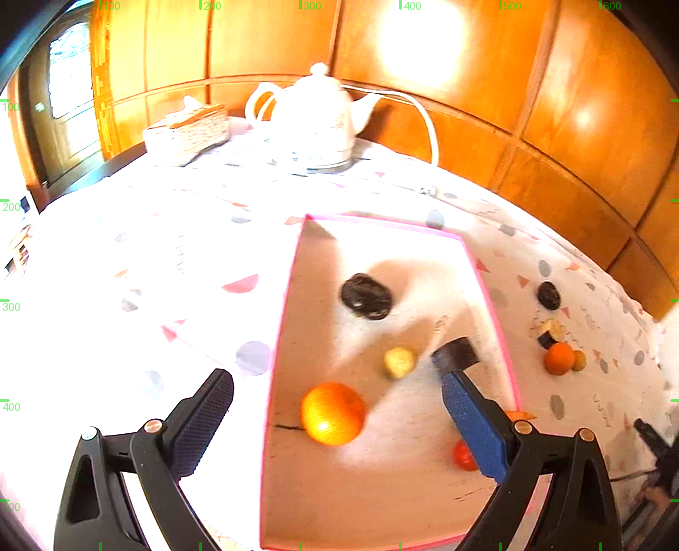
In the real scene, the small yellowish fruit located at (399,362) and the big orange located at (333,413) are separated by 6.6cm, point to point.
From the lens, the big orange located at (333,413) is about 13.9cm away.
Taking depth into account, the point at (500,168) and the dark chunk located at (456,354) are 43.3cm apart.
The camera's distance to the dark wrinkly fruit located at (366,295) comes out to 20.6cm.
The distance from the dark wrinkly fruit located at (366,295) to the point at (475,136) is 42.3cm.
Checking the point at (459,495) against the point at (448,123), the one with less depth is the point at (459,495).
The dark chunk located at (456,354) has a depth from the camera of 17.8cm.
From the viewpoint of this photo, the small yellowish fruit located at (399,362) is 18.1cm away.
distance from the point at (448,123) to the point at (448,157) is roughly 7.4cm
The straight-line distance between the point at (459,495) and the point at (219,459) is 17.5cm.
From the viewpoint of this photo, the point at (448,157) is 43.2cm away.
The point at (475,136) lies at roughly 37.8cm from the camera.
